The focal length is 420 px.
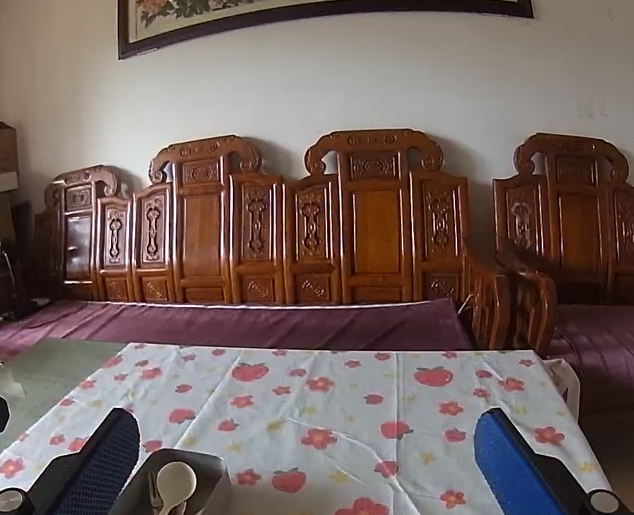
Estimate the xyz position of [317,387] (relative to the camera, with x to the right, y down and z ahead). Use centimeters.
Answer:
(0.1, 25.2, 78.0)

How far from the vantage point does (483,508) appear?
0.437 metres

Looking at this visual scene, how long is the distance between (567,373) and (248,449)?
76.9cm

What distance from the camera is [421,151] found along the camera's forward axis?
149.1 centimetres

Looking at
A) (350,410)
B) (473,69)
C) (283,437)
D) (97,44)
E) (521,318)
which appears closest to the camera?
(283,437)

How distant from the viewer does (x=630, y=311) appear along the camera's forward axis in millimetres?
1220

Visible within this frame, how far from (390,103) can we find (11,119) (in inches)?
82.16

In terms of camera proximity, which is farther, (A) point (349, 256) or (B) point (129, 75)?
(B) point (129, 75)

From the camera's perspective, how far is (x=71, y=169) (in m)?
1.831

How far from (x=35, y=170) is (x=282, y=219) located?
1481 millimetres

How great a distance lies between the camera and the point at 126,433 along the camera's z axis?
0.100 metres

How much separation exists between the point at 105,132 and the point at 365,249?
1347 millimetres

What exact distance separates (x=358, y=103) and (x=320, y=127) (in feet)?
0.582

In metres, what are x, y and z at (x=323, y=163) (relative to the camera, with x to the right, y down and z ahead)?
(0.025, -0.361, 1.575)

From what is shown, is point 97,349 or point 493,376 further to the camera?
point 97,349

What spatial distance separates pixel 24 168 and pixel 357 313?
198.2 centimetres

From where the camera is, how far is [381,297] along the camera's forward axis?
1.530 metres

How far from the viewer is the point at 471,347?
1103 millimetres

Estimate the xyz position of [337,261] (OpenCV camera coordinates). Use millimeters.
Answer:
(77, 15, 1559)

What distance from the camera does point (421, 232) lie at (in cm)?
150.0

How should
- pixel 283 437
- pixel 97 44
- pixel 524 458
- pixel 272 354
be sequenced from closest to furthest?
1. pixel 524 458
2. pixel 283 437
3. pixel 272 354
4. pixel 97 44

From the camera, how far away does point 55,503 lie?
0.064 m

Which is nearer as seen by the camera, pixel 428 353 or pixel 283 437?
pixel 283 437
